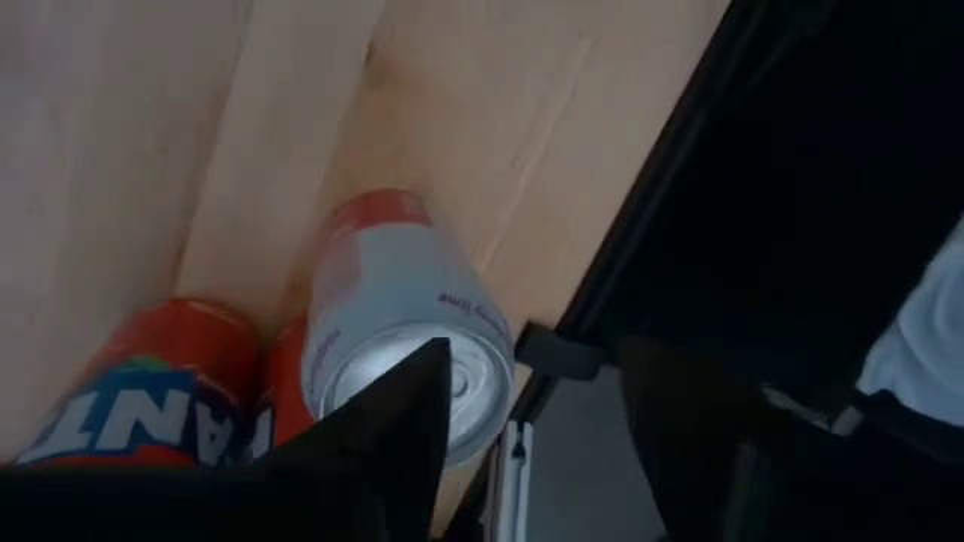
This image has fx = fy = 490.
Measuring horizontal pixel position from the image's left edge, is the silver-white soda can located at (395, 339) nearer to that edge than the black frame rail located at (609, 265)? Format: JSON
=> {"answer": "yes"}
To focus on the silver-white soda can located at (395, 339) instead of the black frame rail located at (609, 265), should a photographer set the lens farther or nearer? Format: JSON
=> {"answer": "nearer"}
If you reflected this image in a mirror held along its bottom edge, would the reflection show the black frame rail located at (609, 265) to the right or left of the silver-white soda can located at (395, 339)? Format: JSON
=> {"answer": "right"}
If this scene were split into depth-ordered layers for compositing, would the layer for the silver-white soda can located at (395, 339) sit below the layer for the black frame rail located at (609, 265)? Format: JSON
=> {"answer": "no"}
